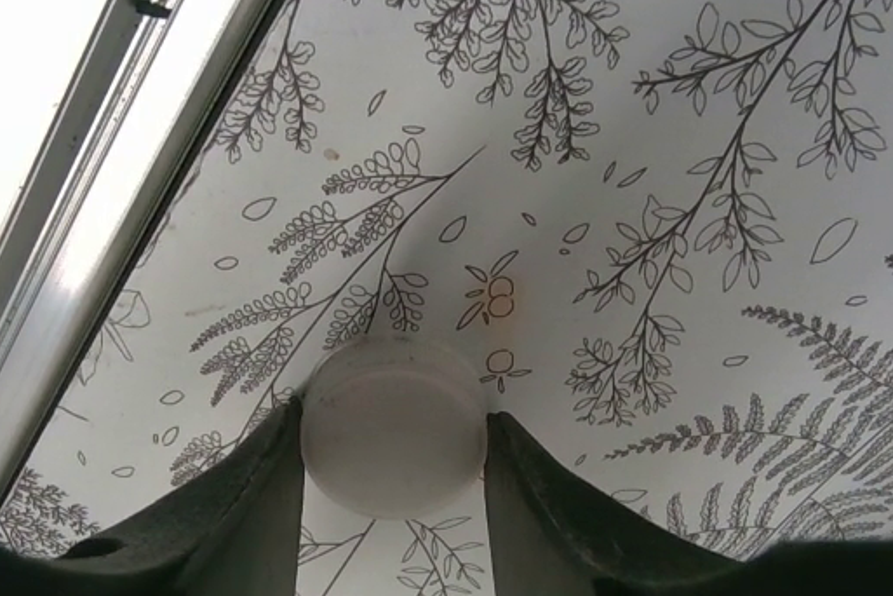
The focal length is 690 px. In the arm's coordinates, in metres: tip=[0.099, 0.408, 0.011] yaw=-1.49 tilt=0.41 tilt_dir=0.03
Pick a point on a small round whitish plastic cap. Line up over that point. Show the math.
Small round whitish plastic cap: pixel (389, 394)
Going straight down, the gripper lands at: (397, 423)
Gap right in the picture ≈ -0.002 m
Gap up in the picture ≈ 0.013 m
Picture right, in the arm's axes = (cos(yaw), sin(yaw)) = (cos(-1.49), sin(-1.49)) = (0.081, -0.997)
Picture up, in the arm's axes = (-sin(yaw), cos(yaw)) = (0.997, 0.081)
Move = gap right × picture right + gap up × picture up = -0.002 × (0.081, -0.997) + 0.013 × (0.997, 0.081) = (0.013, 0.003) m
Target = tip + move = (0.099, 0.408) + (0.013, 0.003) = (0.112, 0.411) m
Distance to move = √(0.013² + 0.003²) = 0.013 m
Lined up to begin with (within 0.02 m)? 0.013 < 0.02, so yes
